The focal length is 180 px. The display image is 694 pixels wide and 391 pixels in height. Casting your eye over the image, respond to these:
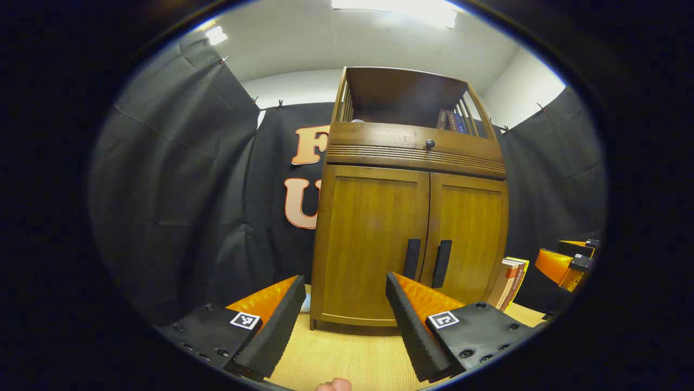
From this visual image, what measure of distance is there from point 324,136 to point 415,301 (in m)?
1.082

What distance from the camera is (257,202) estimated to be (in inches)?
40.28

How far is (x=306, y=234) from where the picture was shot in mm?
970

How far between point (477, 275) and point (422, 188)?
32.1cm

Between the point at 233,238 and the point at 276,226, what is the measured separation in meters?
0.296

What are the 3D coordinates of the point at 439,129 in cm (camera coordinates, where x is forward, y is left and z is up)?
(44.6, -29.3, 24.6)

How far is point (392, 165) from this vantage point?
45.1 cm

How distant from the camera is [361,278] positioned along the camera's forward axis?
1.349 feet

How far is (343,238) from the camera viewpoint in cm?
43.7

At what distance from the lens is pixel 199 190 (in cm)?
67.0

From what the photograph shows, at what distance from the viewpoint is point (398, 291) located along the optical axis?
4.40 inches

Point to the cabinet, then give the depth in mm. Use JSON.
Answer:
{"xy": [410, 218], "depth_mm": 421}

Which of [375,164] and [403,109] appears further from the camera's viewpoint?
[403,109]

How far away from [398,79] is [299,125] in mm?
759

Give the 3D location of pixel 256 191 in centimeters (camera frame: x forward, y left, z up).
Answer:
(103.0, 58.9, 5.1)

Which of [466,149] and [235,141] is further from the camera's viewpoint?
[235,141]

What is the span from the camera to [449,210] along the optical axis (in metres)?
0.390

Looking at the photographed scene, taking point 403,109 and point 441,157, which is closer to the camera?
point 441,157
